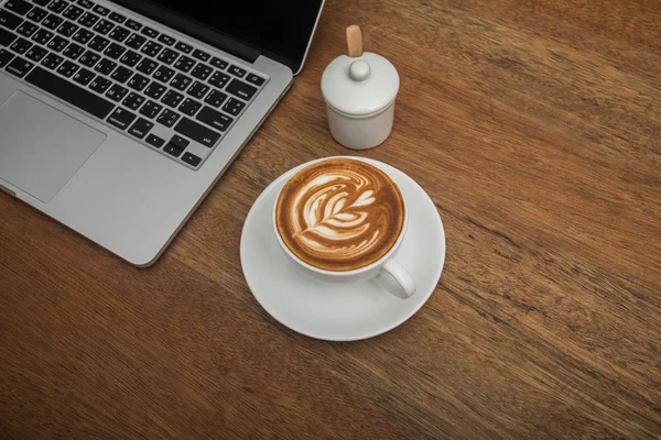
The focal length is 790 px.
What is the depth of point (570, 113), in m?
0.727
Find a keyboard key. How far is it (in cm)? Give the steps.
Pixel: (69, 92)
Endpoints: (30, 73), (109, 111)
Apparent size = √((109 − 30)² + (111 − 73)²) = 88 px
Physical size ≈ 8.3 cm
Distance = focal length × physical size ÷ apparent size = 790 × 8.3 ÷ 88 = 74.5 cm
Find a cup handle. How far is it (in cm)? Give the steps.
Pixel: (400, 276)
Endpoints: (387, 261), (413, 293)
Apparent size = √((413 − 387)² + (293 − 261)²) = 41 px
Physical size ≈ 3.2 cm
Distance = focal length × physical size ÷ apparent size = 790 × 3.2 ÷ 41 = 61.7 cm
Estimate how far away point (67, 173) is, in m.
0.719
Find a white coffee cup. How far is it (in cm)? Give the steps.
Pixel: (359, 272)
Endpoints: (280, 245), (414, 282)
Apparent size = √((414 − 280)² + (282 − 245)²) = 139 px
Physical size ≈ 10.6 cm
Distance = focal length × physical size ÷ apparent size = 790 × 10.6 ÷ 139 = 60.2 cm
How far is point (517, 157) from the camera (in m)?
0.712
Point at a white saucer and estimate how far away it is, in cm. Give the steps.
Pixel: (340, 298)
Endpoints: (248, 283), (444, 259)
Apparent size = √((444 − 248)² + (283 − 259)²) = 197 px
Physical size ≈ 16.3 cm
Distance = focal length × physical size ÷ apparent size = 790 × 16.3 ÷ 197 = 65.4 cm
